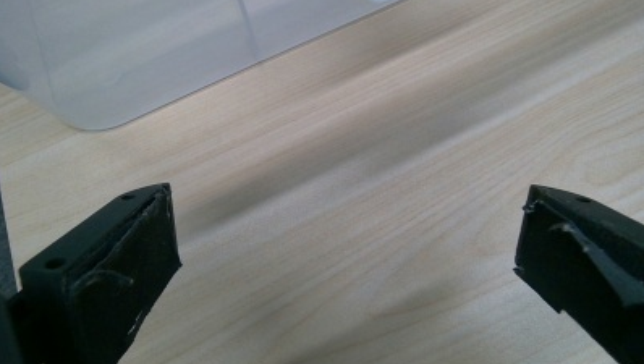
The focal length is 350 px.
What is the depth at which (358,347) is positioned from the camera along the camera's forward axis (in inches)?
4.65

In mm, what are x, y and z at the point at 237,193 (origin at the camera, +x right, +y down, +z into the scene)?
(-33, 4, 136)

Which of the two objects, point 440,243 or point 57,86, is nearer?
point 440,243

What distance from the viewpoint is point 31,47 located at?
0.162m

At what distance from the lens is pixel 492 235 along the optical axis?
12.7 centimetres

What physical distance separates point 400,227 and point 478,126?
0.052 m

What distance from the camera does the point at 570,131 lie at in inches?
5.45

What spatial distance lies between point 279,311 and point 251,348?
0.049 ft

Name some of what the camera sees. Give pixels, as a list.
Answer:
- clear plastic box (133, 49)

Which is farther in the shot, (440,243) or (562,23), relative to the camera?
(562,23)

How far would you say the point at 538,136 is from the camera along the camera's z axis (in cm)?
13.8

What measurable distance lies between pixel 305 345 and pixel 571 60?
0.516 ft

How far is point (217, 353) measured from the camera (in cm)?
11.9

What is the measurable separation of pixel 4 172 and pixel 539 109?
22.6cm

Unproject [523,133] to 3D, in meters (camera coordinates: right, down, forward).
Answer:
(0.079, -0.019, 0.139)

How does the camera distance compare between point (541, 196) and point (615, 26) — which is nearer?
point (541, 196)

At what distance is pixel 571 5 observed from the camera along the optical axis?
6.26 inches

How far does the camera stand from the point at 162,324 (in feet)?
0.403
